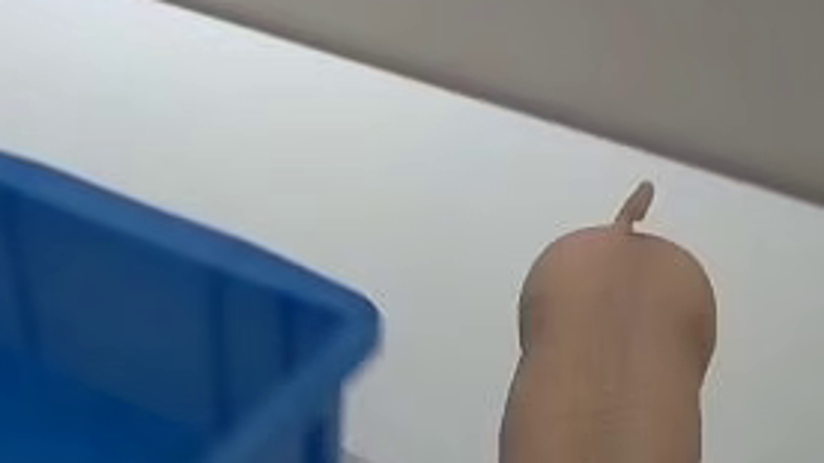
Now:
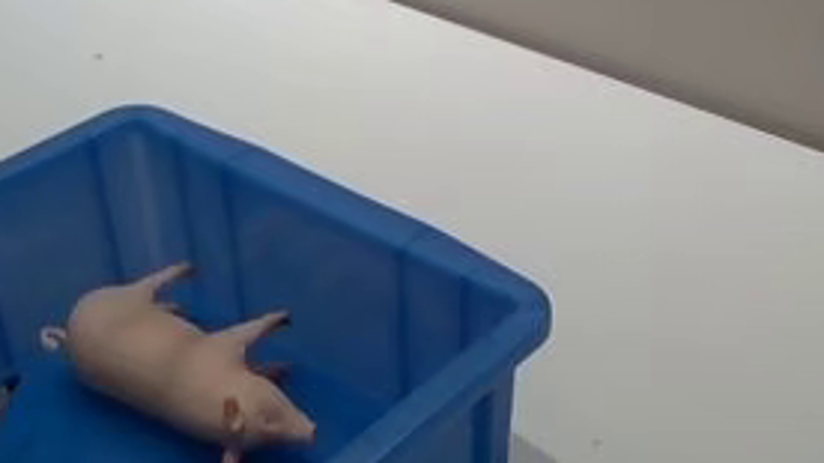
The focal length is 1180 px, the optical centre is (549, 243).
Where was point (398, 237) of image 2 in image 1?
[208, 254]
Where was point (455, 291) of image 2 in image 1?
[277, 308]
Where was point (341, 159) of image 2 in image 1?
[125, 174]
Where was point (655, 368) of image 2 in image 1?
[478, 371]
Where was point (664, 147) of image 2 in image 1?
[464, 146]
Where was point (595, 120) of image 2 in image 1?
[391, 122]
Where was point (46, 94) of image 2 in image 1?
out of view
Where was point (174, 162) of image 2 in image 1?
out of view
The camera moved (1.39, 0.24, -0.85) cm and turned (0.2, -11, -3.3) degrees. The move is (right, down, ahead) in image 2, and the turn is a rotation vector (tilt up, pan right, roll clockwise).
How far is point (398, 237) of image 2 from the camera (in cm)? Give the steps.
In image 1: (208, 254)
Lens distortion: small
With the camera's turn undone = (208, 254) rotated by (-0.2, 11, 3.3) degrees = (443, 245)
Shift in x = 443 - 398 = 45 px
Pixels from centre = 443 - 549 = -106 px
Depth = (focal length * move right - pixels from centre * move ahead) / shift = (1180 * 1.39 - (-106) * (-0.85)) / 45 = (1640.2 - 90.1) / 45 = 1550.1 / 45 = 34.4 cm
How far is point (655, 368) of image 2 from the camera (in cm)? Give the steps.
In image 1: (478, 371)
Lens distortion: small
With the camera's turn undone = (478, 371) rotated by (-0.2, 11, 3.3) degrees = (698, 378)
Shift in x = 698 - 655 = 43 px
Pixels from centre = 698 - 549 = 149 px
Depth = (focal length * move right - pixels from centre * move ahead) / shift = (1180 * 1.39 - 149 * (-0.85)) / 43 = (1640.2 - (-126.65)) / 43 = 1766.85 / 43 = 41.1 cm
